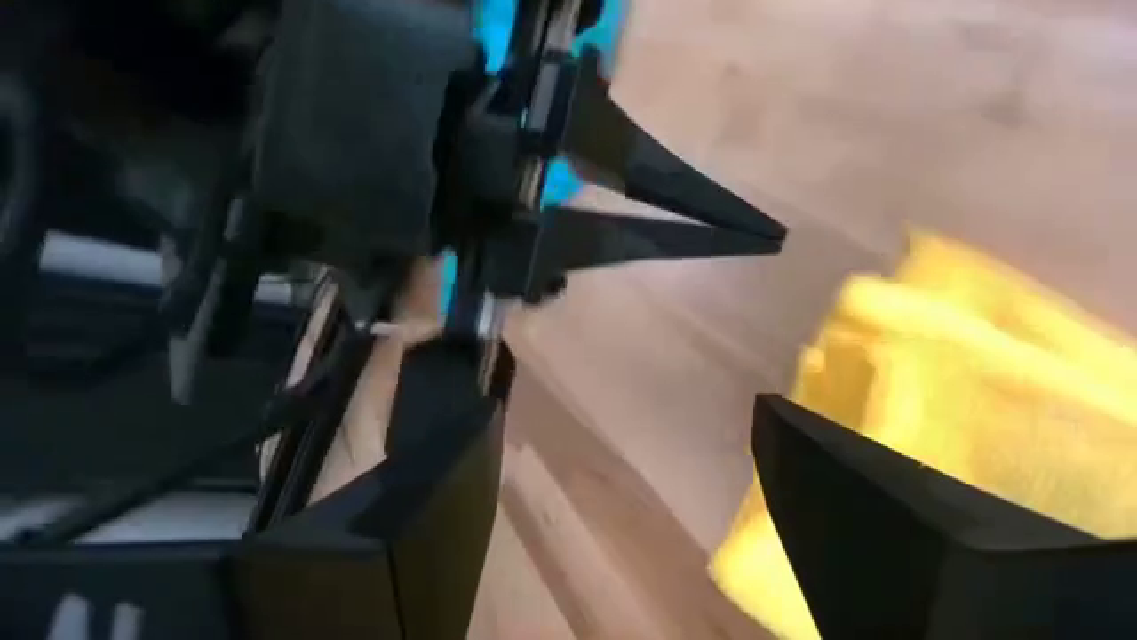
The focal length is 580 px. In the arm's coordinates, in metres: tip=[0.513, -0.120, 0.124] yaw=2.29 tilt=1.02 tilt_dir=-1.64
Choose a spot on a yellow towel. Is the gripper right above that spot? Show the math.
Yellow towel: at (969, 356)
Going straight down, the gripper lands at: (903, 451)
Error right in the picture ≈ 0.025 m
Error up in the picture ≈ 0.027 m
Picture right, in the arm's axes = (cos(yaw), sin(yaw)) = (cos(2.29), sin(2.29)) = (-0.659, 0.752)
Picture up, in the arm's axes = (-sin(yaw), cos(yaw)) = (-0.752, -0.659)
Move = error right * picture right + error up * picture up = 0.025 * (-0.659, 0.752) + 0.027 * (-0.752, -0.659) = (-0.037, 0.001) m
New position = tip + move = (0.513, -0.120) + (-0.037, 0.001) = (0.476, -0.119) m
Distance to move = sqrt((-0.037)^2 + 0.001^2) = 0.037 m
Lined up (within 0.02 m)? 0.037 >= 0.02, so no
